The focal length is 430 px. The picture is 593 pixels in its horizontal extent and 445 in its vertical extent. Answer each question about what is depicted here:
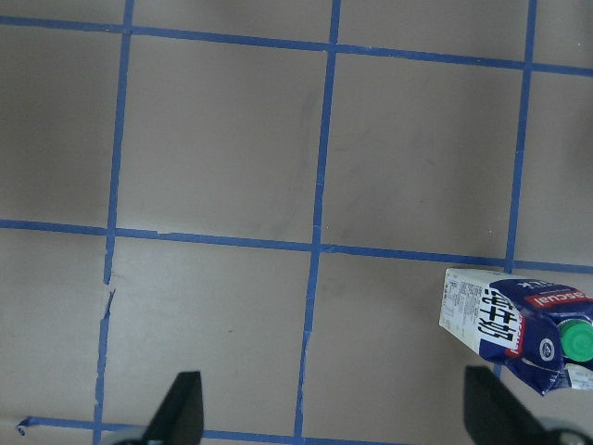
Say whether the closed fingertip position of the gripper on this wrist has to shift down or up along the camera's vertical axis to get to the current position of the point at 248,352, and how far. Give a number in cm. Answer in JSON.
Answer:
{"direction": "down", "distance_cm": 10.0}

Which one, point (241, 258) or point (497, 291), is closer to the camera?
point (497, 291)

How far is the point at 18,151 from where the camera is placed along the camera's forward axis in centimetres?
50.7

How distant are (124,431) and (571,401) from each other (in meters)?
0.554

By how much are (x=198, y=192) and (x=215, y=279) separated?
106mm

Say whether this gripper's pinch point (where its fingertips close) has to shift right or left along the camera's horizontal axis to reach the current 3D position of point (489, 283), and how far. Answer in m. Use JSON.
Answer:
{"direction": "right", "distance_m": 0.177}

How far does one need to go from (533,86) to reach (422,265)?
25.3 cm

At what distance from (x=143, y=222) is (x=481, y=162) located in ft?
1.353

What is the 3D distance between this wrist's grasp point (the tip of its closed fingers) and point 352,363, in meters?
0.388

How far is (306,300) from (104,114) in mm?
326

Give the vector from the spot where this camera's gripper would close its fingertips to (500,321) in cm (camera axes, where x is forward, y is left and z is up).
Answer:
(23.9, -17.6, -3.4)

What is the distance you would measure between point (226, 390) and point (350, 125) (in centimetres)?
35.4

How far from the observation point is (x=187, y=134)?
51.1 centimetres

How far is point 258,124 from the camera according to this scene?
512 mm

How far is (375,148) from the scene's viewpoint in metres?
0.517

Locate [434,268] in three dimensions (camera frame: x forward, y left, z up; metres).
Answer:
(0.524, -0.165, -0.056)

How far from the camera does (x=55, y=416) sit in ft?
1.710

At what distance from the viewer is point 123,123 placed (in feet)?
1.669

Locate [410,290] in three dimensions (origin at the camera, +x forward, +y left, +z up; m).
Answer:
(0.525, -0.137, -0.083)

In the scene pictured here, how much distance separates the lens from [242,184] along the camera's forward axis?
1.689ft

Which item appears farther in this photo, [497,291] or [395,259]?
[395,259]

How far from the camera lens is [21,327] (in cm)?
51.5

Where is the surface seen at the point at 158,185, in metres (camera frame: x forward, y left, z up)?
(0.513, 0.166, 0.044)

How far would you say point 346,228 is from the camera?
520 millimetres
